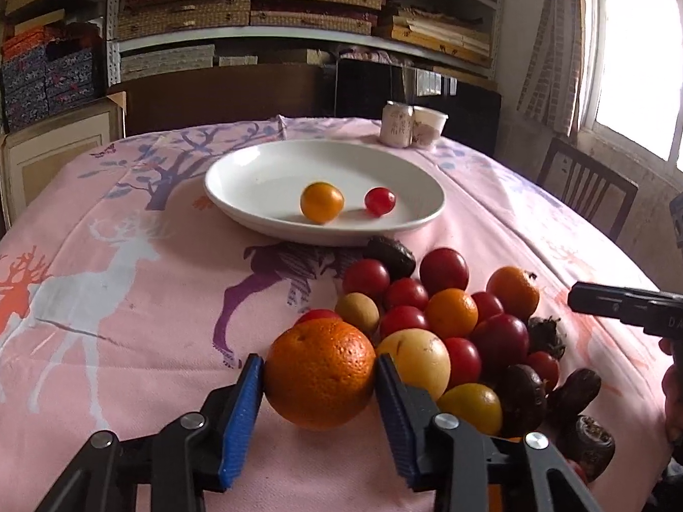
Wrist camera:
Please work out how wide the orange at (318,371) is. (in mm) 41 millimeters or so.
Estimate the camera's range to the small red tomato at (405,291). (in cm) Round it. I'd say 20 centimeters.
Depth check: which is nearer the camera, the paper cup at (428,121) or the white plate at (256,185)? The white plate is closest.
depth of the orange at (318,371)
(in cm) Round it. Its depth is about 11 centimeters.
